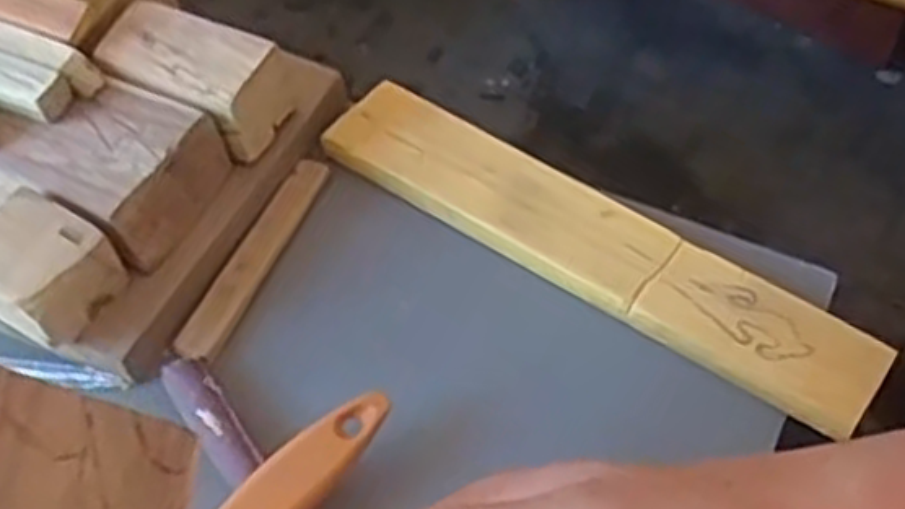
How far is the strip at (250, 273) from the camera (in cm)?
42.2
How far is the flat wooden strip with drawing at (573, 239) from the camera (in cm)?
42.8
